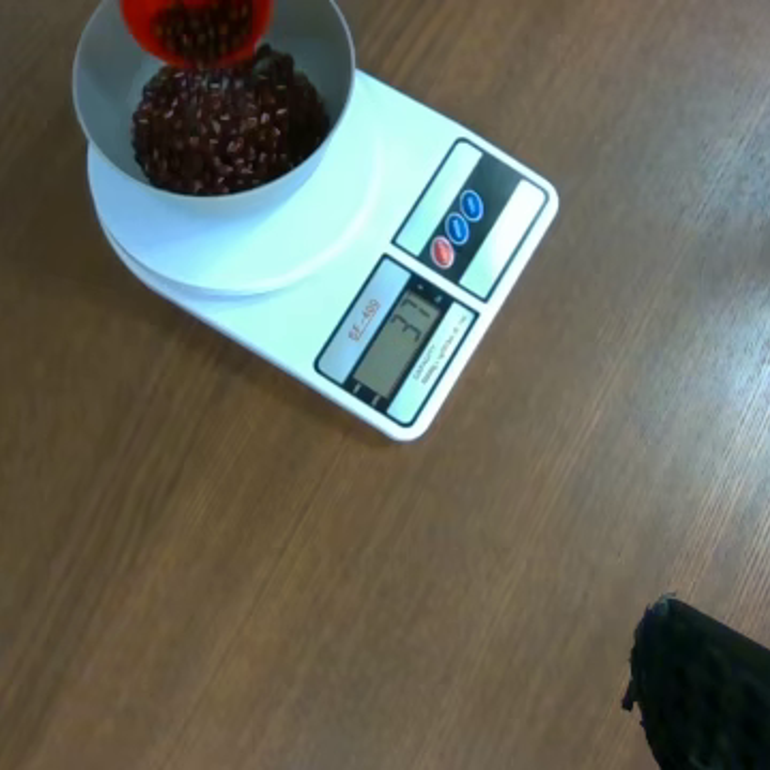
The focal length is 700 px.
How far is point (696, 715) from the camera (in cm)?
8.5
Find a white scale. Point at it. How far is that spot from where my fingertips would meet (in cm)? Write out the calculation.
Where the fingertips would meet: at (314, 632), depth ≈ 9.5 cm
White scale: at (356, 279), depth ≈ 33.8 cm
Ahead = object depth − fingertip depth = 33.8 − 9.5 = 24.3 cm
Right of the fingertips ≈ 1.8 cm
Down from the fingertips ≈ -8.6 cm
Total distance = √(ahead² + right² + down²) = √(24.3² + 1.8² + (-8.6)²) = 25.8 cm
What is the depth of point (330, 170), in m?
0.33
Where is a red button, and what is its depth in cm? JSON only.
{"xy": [441, 249], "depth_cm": 34.3}
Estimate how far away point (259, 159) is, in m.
0.33
